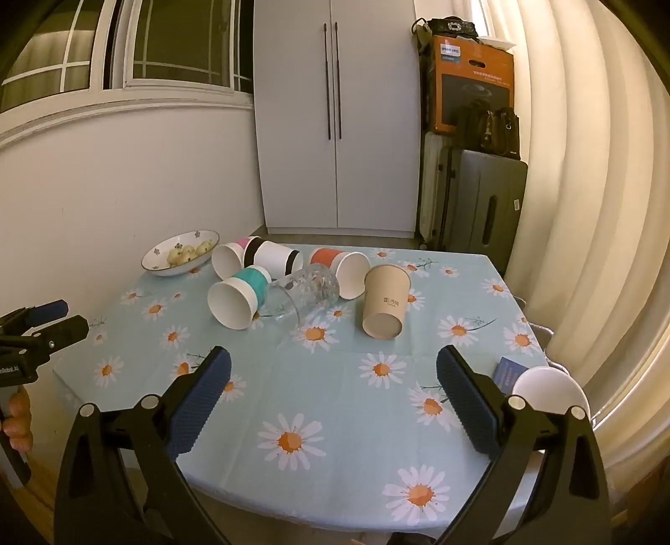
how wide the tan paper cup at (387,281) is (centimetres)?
5.4
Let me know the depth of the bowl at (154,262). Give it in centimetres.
52.0
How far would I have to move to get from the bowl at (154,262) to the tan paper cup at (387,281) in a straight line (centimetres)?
54.0
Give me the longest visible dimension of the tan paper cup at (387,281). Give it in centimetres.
10.4
